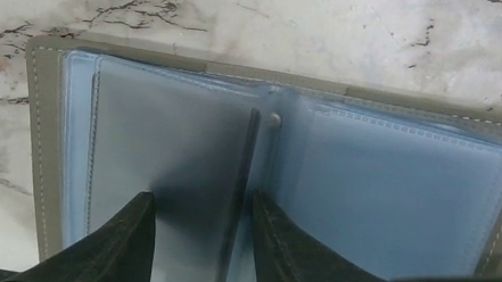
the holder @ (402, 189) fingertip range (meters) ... 0.062
